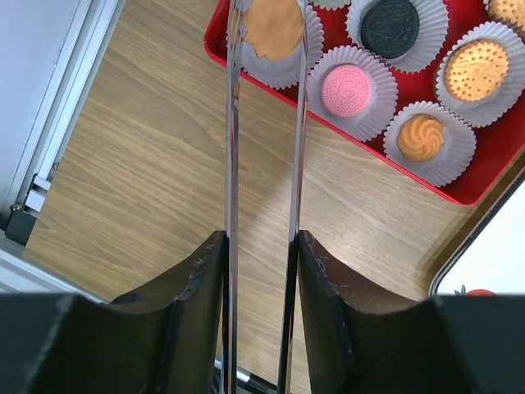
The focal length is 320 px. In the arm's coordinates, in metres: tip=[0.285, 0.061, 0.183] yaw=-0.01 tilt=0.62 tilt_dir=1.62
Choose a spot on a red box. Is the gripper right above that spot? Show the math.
Red box: at (500, 139)
Spot straight below the gripper: (271, 172)
Gap right in the image ≈ 0.191 m
Gap up in the image ≈ 0.034 m
Image right, in the arm's axes = (cos(yaw), sin(yaw)) = (cos(-0.01), sin(-0.01)) = (1.000, -0.010)
Image up, in the arm's axes = (-sin(yaw), cos(yaw)) = (0.010, 1.000)
Move = gap right × image right + gap up × image up = 0.191 × (1.000, -0.010) + 0.034 × (0.010, 1.000) = (0.191, 0.032) m
New position = tip + move = (0.285, 0.061) + (0.191, 0.032) = (0.476, 0.093) m
Length of the move = √(0.191² + 0.032²) = 0.194 m
Lined up (within 0.02 m)? 0.194 ≥ 0.02, so no
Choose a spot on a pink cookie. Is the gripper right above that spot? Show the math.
Pink cookie: at (347, 85)
Spot straight below the gripper: (271, 172)
Gap right in the image ≈ 0.066 m
Gap up in the image ≈ 0.079 m
Image right, in the arm's axes = (cos(yaw), sin(yaw)) = (cos(-0.01), sin(-0.01)) = (1.000, -0.010)
Image up, in the arm's axes = (-sin(yaw), cos(yaw)) = (0.010, 1.000)
Move = gap right × image right + gap up × image up = 0.066 × (1.000, -0.010) + 0.079 × (0.010, 1.000) = (0.067, 0.078) m
New position = tip + move = (0.285, 0.061) + (0.067, 0.078) = (0.352, 0.139) m
Length of the move = √(0.067² + 0.078²) = 0.103 m
Lined up (within 0.02 m)? 0.103 ≥ 0.02, so no
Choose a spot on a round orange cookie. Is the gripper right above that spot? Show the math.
Round orange cookie: at (477, 71)
Spot straight below the gripper: (271, 172)
Gap right in the image ≈ 0.173 m
Gap up in the image ≈ 0.089 m
Image right, in the arm's axes = (cos(yaw), sin(yaw)) = (cos(-0.01), sin(-0.01)) = (1.000, -0.010)
Image up, in the arm's axes = (-sin(yaw), cos(yaw)) = (0.010, 1.000)
Move = gap right × image right + gap up × image up = 0.173 × (1.000, -0.010) + 0.089 × (0.010, 1.000) = (0.174, 0.087) m
New position = tip + move = (0.285, 0.061) + (0.174, 0.087) = (0.459, 0.148) m
Length of the move = √(0.174² + 0.087²) = 0.195 m
Lined up (within 0.02 m)? 0.195 ≥ 0.02, so no
